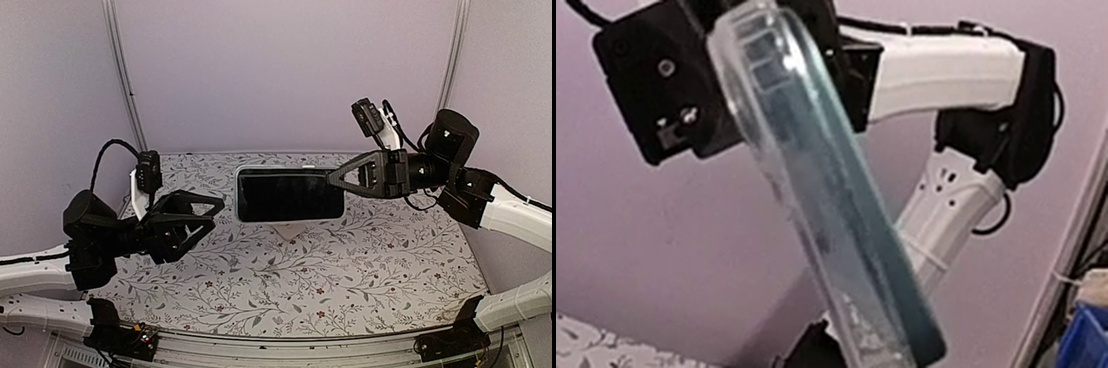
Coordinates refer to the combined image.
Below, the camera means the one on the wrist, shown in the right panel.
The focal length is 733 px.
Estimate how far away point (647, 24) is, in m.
0.29
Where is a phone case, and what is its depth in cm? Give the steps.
Position in the image: (819, 203)
Endpoints: (789, 212), (871, 176)
Size in pixels = sqrt((871 - 789)**2 + (212 - 176)**2) = 90 px
Actual size ~ 1.5 cm
Depth = focal length * actual size / size in pixels = 733 * 1.5 / 90 = 12.2 cm
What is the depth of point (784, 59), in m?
0.11
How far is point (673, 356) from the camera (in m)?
0.76
